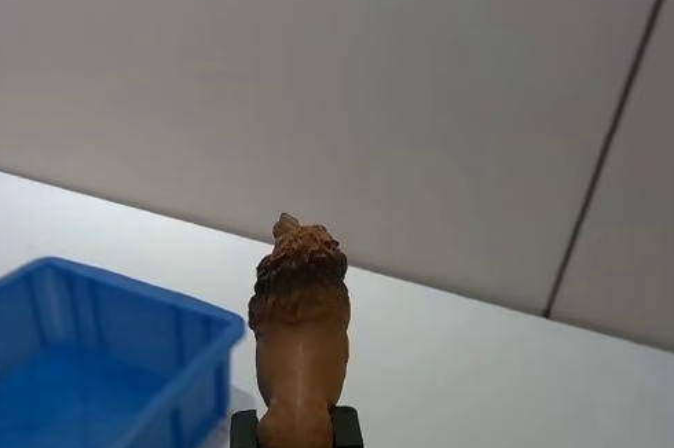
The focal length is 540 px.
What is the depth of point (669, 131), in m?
0.397
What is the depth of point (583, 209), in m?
0.449
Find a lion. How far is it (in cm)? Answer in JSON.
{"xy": [299, 330], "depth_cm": 16.5}
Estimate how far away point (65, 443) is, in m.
0.344
